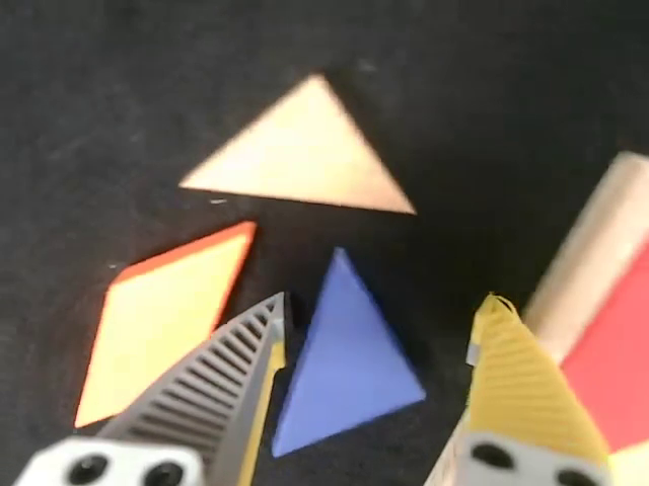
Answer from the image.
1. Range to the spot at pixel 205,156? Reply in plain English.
The spot at pixel 205,156 lies at roughly 3.8 inches from the camera.
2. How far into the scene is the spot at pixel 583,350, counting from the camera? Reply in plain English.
The camera is separated from the spot at pixel 583,350 by 4.4 inches.
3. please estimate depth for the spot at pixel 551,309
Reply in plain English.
From where the picture was taken, the spot at pixel 551,309 is about 4.3 inches away.
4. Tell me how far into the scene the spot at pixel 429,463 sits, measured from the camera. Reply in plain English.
The distance between the lens and the spot at pixel 429,463 is 5.6 inches.
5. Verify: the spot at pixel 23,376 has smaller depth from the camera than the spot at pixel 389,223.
No
